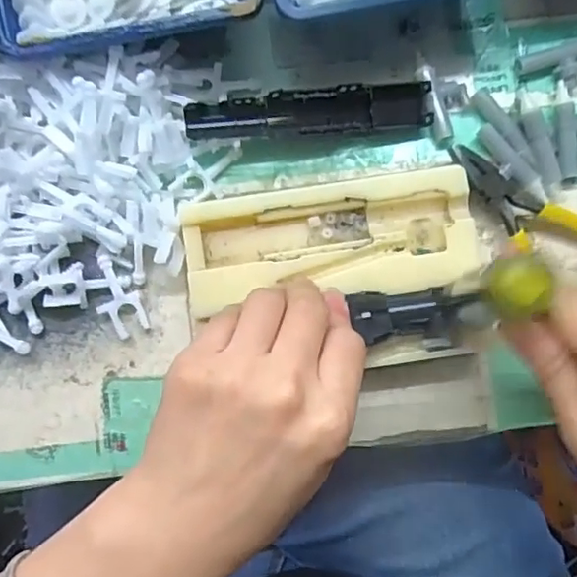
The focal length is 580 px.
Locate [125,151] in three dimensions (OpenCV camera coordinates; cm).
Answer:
(-7.8, -6.5, 27.5)

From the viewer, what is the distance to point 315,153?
0.30m

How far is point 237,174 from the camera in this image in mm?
296

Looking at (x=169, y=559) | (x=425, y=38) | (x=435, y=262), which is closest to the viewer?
(x=169, y=559)

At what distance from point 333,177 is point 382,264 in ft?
0.17

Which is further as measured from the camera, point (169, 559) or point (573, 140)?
point (573, 140)

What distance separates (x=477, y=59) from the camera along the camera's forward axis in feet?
1.00

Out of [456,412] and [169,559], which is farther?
[456,412]

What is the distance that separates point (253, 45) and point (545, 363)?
0.696 ft

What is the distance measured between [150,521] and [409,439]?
0.460ft

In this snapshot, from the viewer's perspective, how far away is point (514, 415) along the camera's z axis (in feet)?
0.94

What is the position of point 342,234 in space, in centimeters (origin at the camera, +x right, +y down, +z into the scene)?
(2.6, -2.6, 27.8)

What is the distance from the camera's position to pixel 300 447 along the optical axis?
0.20 metres

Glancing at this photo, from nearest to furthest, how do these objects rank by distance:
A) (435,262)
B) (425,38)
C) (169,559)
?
(169,559)
(435,262)
(425,38)

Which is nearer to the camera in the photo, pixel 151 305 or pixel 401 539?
pixel 151 305

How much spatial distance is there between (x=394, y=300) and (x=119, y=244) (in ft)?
0.44

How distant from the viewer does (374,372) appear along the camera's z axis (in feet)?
0.95

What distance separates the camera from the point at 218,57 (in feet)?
0.99

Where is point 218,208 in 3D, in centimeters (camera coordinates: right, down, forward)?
(-3.3, -3.8, 27.5)

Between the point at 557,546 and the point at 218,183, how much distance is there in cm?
31.7

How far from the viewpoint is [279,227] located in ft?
0.93

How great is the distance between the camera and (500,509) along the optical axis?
13.28 inches

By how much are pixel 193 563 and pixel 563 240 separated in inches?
9.06
